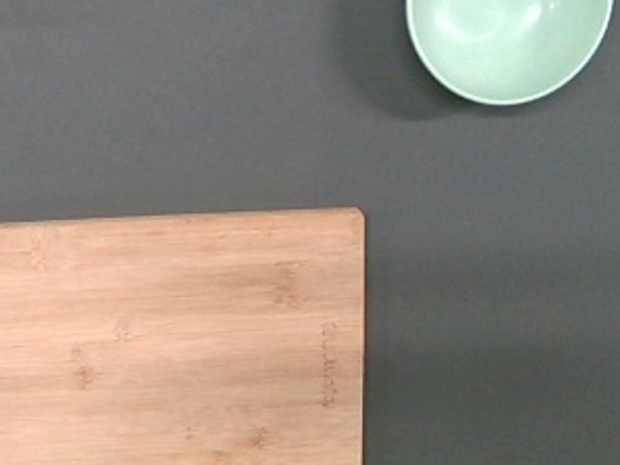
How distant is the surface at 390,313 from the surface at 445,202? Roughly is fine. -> 94 mm
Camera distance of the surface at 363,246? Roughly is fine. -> 609 mm
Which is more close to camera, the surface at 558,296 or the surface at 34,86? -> the surface at 34,86
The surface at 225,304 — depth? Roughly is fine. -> 602 mm
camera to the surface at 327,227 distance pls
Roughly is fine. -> 601 mm
